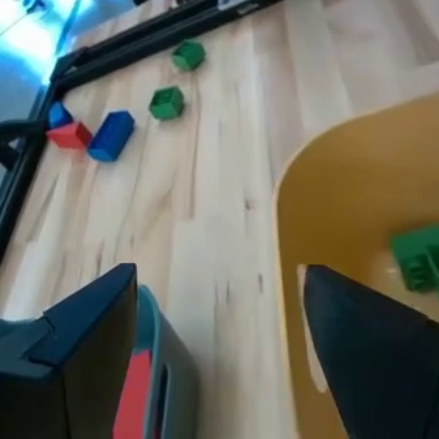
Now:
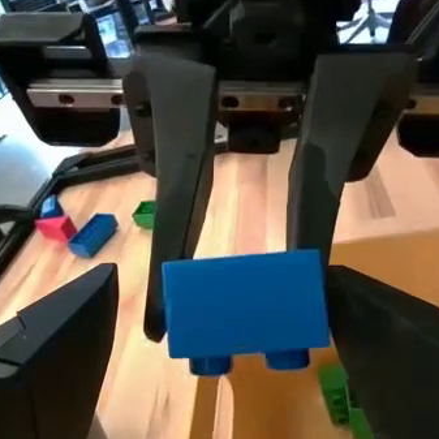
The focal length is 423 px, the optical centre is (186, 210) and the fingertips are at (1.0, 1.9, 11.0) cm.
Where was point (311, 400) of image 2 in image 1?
[382, 269]
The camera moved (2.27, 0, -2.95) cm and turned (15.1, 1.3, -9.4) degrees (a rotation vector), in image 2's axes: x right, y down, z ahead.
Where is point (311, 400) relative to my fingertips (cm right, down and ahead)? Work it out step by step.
In image 1: (382, 269)
Lens distortion: small
With the camera's turn undone = (382, 269) rotated by (-15.1, -1.3, 9.4) degrees = (364, 422)
Shift in x = 364 − 311 = 53 px
Pixels from centre = 364 − 186 = 178 px
Depth = (focal length × move right − pixels from centre × move ahead) ÷ shift = (423 × 2.27 − 178 × (-2.95)) ÷ 53 = (960.21 − (-525.1)) ÷ 53 = 1485.31 ÷ 53 = 28.0 cm
Right of the camera ≈ 8.4 cm
Down from the camera ≈ 12.6 cm
Offset = (right, down, depth) − fingertips = (8.4, 12.6, 28.0) − (1.0, 1.9, 11.0) = (7.4, 10.7, 17.0) cm
Between the fingers? no
